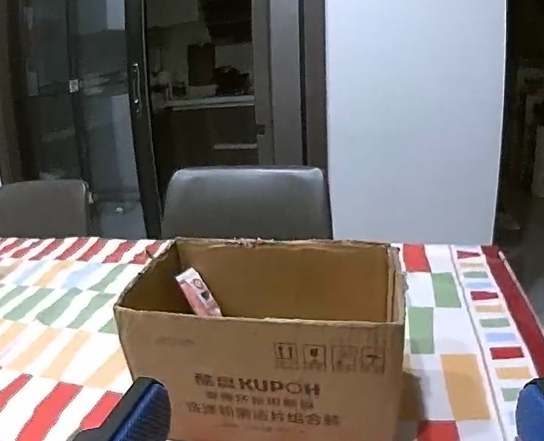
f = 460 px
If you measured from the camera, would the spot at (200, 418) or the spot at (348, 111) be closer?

Of the spot at (348, 111) and the spot at (200, 418), the one nearer the lens is the spot at (200, 418).

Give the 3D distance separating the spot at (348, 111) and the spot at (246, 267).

Between the spot at (348, 111) and the spot at (246, 267), the distance is 44.6in.

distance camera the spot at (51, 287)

The camera sees the spot at (51, 287) at a depth of 29.3in.

